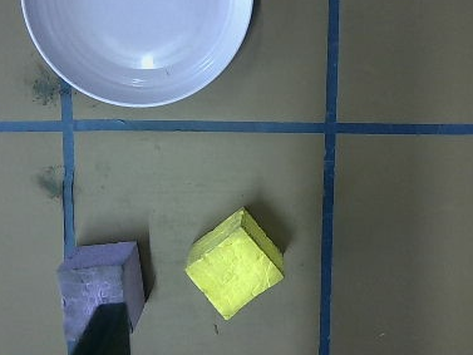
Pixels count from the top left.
Input: To guard the yellow block seen at [233, 261] against a sideways collision with the purple block seen at [102, 287], on which side of the yellow block seen at [233, 261] should a bumper go, right or left?
Output: Left
Input: A person stands in front of the camera, facing it. Which of their hands, left or right, is nearer to the purple block seen at [102, 287]?
Output: Right
